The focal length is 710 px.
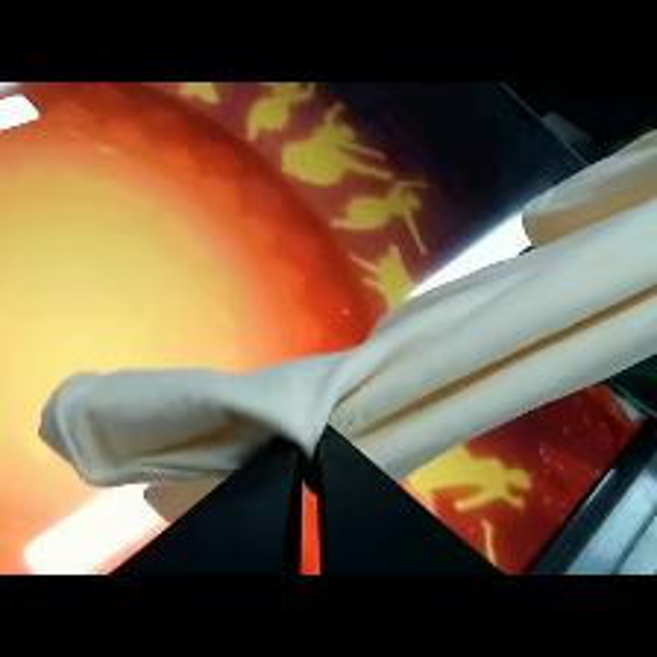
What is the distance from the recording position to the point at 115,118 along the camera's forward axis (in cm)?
85.0

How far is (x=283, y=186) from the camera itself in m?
0.891

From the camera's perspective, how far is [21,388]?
66.0cm

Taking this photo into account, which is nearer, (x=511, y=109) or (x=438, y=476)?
(x=438, y=476)

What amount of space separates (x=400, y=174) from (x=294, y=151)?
6.06 inches

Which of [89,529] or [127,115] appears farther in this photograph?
[127,115]

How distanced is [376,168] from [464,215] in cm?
13.9

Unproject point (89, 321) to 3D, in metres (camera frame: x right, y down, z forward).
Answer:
(-0.220, -0.018, 0.714)

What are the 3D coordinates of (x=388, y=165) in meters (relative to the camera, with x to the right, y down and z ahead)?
(0.114, -0.240, 0.975)

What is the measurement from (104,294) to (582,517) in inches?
22.84

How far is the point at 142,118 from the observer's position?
86.4 centimetres

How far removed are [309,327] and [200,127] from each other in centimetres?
30.2

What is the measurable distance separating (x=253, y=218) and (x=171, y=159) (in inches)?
4.79

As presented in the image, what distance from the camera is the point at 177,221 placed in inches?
31.86

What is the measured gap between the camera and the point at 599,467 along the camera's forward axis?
845 mm

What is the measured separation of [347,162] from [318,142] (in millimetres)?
48

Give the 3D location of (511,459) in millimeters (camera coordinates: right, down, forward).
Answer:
(236, 138, 811)

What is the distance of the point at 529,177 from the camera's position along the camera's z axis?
1062 mm

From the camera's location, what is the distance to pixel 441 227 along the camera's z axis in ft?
3.122

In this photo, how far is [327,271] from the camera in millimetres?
850
